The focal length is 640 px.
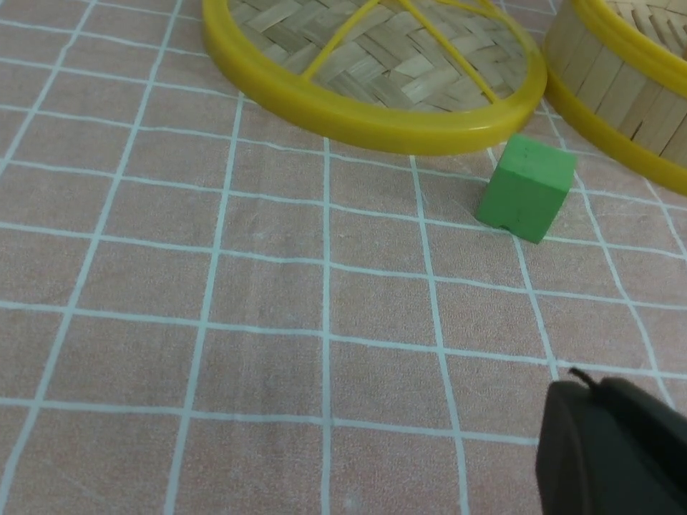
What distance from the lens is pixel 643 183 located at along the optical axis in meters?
0.39

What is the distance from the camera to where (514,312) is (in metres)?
0.29

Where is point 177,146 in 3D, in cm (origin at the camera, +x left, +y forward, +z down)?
(8.2, 32.1, -5.5)

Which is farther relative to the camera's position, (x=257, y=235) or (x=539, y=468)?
(x=257, y=235)

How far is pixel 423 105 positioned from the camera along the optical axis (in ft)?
1.19

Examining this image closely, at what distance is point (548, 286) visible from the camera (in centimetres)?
30.8

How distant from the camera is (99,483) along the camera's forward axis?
0.20 metres

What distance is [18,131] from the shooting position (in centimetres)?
30.5

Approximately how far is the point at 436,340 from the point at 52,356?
0.15 metres

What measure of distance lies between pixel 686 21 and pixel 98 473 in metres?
0.53

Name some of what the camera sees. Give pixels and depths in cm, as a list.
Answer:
- lid [376, 65]: 36.8 cm
- basket [662, 121]: 37.6 cm

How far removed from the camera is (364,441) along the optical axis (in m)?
0.23

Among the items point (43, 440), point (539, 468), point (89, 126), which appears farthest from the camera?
point (89, 126)

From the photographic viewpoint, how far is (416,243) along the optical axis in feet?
1.01

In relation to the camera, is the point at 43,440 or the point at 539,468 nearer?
the point at 539,468

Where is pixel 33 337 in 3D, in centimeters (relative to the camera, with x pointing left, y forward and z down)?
(11.1, 23.0, 2.9)

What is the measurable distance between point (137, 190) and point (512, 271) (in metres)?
0.18

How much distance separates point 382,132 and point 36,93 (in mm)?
178
